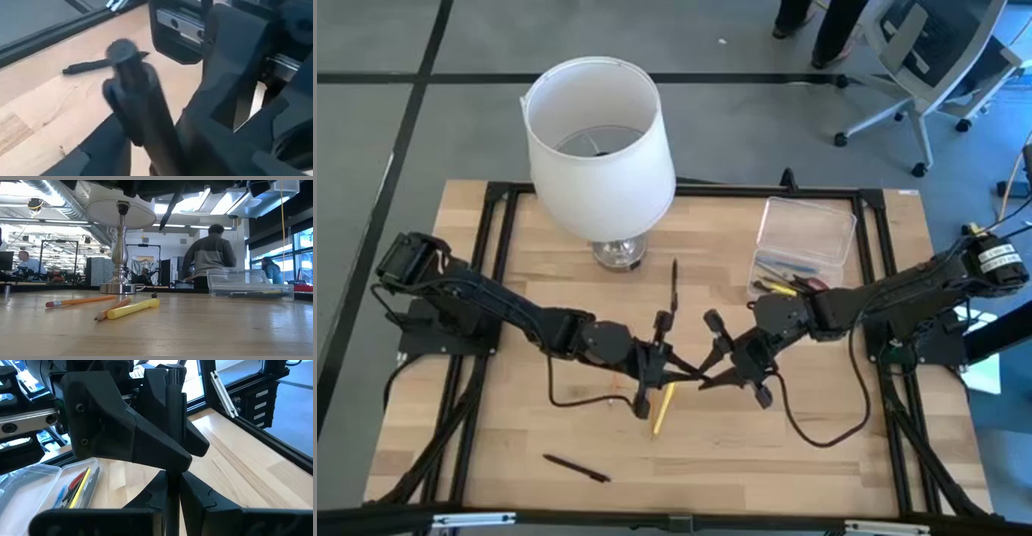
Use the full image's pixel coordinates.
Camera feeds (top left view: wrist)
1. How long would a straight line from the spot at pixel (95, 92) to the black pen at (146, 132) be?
In the real scene, the spot at pixel (95, 92) and the black pen at (146, 132) are separated by 30.5 cm, point to point.
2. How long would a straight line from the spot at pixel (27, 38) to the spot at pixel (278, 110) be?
In the real scene, the spot at pixel (27, 38) and the spot at pixel (278, 110) are separated by 35.4 cm, point to point.
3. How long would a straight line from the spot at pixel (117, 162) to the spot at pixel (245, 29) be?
In the real scene, the spot at pixel (117, 162) and the spot at pixel (245, 29) are separated by 8.4 cm, point to point.
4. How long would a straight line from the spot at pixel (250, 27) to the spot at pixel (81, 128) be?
In the real scene, the spot at pixel (250, 27) and the spot at pixel (81, 128) are separated by 24.1 cm, point to point.
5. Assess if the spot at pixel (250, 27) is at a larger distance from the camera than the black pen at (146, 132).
yes
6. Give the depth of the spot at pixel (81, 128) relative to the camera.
Along the camera's viewing axis, the spot at pixel (81, 128) is 32.9 cm out.
